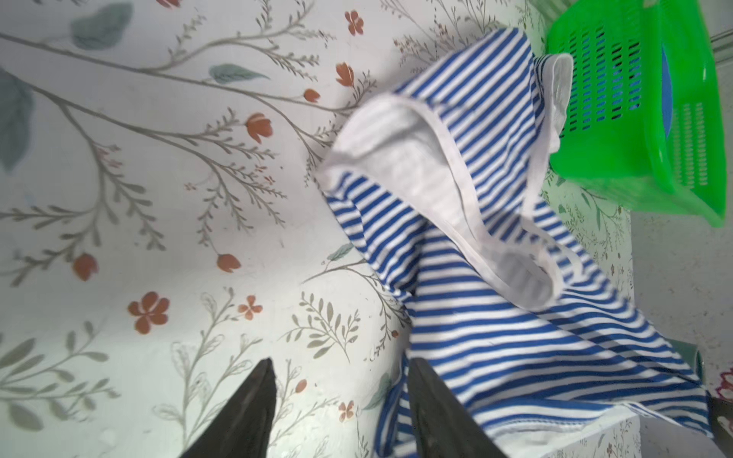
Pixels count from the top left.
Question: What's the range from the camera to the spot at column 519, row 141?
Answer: Approximately 8.2 inches

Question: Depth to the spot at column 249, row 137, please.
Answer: Approximately 5.8 inches

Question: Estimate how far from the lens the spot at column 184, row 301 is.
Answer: Approximately 5.0 inches

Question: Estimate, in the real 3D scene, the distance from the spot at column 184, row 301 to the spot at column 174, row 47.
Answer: Approximately 4.8 inches

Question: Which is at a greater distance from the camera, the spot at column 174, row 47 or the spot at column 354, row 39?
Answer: The spot at column 354, row 39

